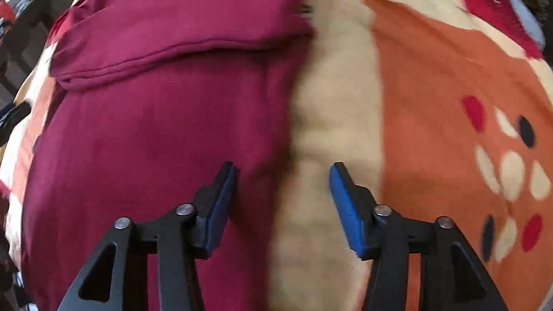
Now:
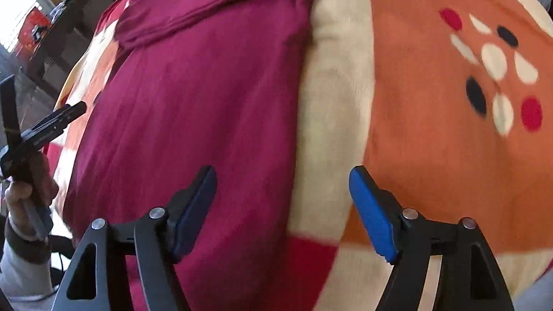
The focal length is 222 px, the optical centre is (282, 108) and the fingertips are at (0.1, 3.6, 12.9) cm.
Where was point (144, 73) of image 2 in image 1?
[78, 132]
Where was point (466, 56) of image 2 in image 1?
[488, 177]
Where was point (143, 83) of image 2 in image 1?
[77, 146]
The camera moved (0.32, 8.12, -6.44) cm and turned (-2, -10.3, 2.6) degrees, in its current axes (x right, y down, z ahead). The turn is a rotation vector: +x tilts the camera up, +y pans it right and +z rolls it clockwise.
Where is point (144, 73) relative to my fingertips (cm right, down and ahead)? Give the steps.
In image 1: (78, 132)
Lens distortion: too large to triangulate
Estimated depth ≈ 25.4 cm
Right of the camera ≈ -18.6 cm
Down from the camera ≈ -4.7 cm
From the fingertips = (right, down, depth) - fingertips = (-18.6, -4.7, 25.4) - (0.1, 3.6, 12.9) = (-18.7, -8.3, 12.5) cm
Between the fingers? no
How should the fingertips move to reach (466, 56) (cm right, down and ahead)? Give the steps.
In image 1: (488, 177)
Lens distortion: too large to triangulate
Estimated depth ≈ 13.7 cm
Right of the camera ≈ 15.7 cm
Down from the camera ≈ -4.5 cm
From the fingertips = (right, down, depth) - fingertips = (15.7, -4.5, 13.7) - (0.1, 3.6, 12.9) = (15.6, -8.1, 0.8) cm
Between the fingers? no
